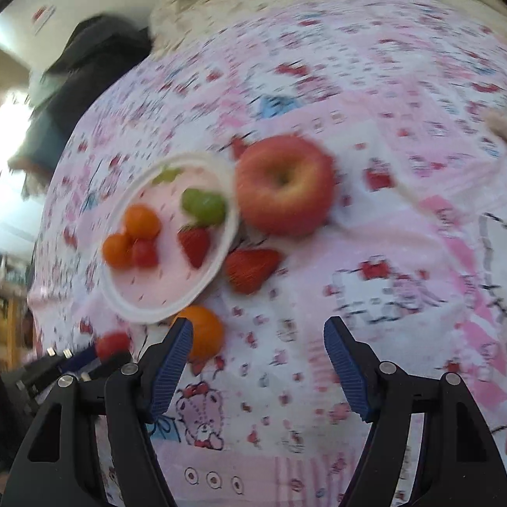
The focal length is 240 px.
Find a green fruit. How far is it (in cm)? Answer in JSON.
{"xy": [208, 206], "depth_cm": 21.2}
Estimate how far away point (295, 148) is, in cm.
15.4
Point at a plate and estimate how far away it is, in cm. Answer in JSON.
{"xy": [145, 296], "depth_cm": 23.5}
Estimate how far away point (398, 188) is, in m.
0.161
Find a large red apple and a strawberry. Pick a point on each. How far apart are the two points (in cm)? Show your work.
Large red apple: at (284, 175), depth ≈ 16.0 cm
Strawberry: at (247, 268), depth ≈ 17.7 cm
Gap across the image ≈ 7.0 cm
Depth gap = 17.7 - 16.0 = 1.7 cm
Straight-line distance = √(gap across the image² + depth gap²) = √(7.0² + 1.7²) = 7.2 cm
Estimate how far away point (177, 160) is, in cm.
26.4
